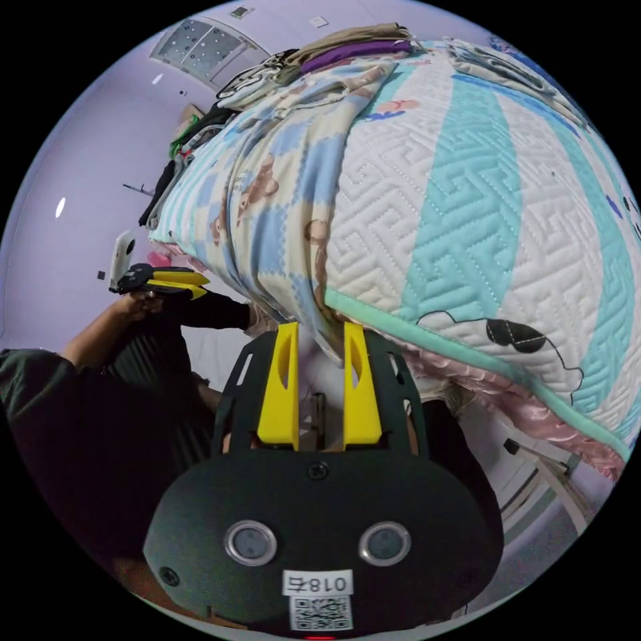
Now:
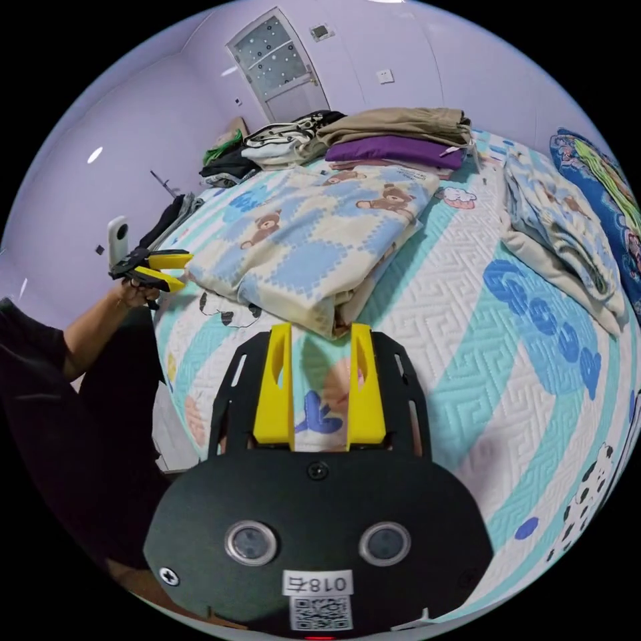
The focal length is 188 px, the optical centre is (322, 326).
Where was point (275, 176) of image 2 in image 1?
[258, 106]
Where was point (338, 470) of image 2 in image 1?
on the gripper
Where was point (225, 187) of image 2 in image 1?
[211, 137]
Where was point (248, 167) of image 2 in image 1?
[228, 113]
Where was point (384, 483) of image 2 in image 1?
on the gripper
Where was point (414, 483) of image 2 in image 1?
on the gripper
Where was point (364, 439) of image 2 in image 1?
on the gripper
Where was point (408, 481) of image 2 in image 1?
on the gripper
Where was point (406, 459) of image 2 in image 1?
on the gripper
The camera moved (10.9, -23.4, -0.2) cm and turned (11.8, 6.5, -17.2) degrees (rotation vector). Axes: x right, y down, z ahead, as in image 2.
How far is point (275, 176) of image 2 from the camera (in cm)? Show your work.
In image 1: (258, 106)
Lens distortion: too large to triangulate
Estimated depth ≈ 49.4 cm
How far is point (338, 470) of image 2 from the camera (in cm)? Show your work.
In image 1: it moves with the camera, so can't triangulate
Estimated depth ≈ 4.5 cm
